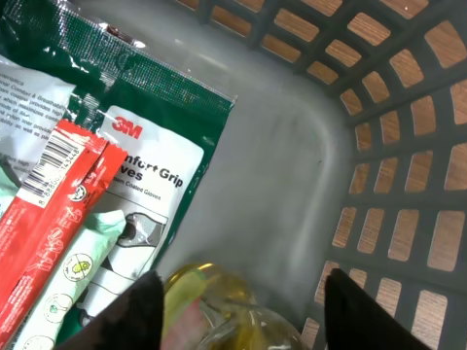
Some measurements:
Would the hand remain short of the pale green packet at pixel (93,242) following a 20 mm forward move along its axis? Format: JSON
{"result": true}
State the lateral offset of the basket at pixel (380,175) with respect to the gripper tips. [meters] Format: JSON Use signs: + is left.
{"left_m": -0.080}
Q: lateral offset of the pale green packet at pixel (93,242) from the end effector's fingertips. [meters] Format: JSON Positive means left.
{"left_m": 0.074}
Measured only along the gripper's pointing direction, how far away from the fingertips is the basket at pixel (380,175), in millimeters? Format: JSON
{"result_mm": 99}
